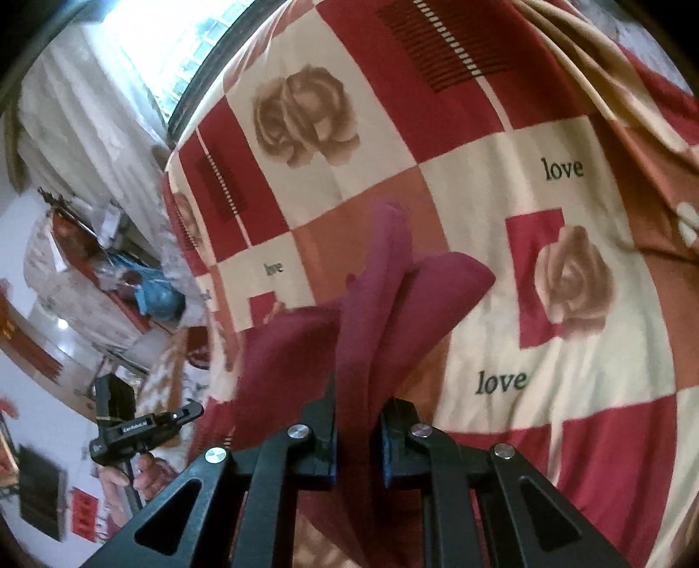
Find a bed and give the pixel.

546,197

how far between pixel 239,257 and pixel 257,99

Approximately 13.1 in.

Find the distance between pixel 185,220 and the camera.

Roughly 23.2 in.

